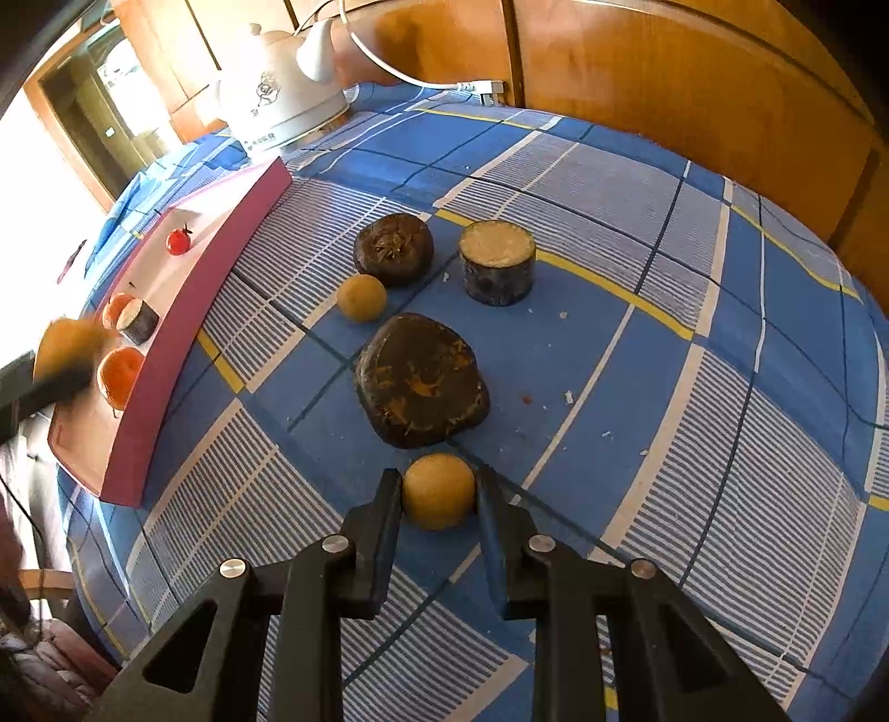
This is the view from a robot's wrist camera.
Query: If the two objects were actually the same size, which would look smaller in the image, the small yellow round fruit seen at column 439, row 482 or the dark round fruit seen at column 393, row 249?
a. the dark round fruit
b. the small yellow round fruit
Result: a
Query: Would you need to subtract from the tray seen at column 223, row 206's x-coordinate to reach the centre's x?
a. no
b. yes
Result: a
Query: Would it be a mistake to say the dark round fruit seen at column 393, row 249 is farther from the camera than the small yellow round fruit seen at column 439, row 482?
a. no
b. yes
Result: a
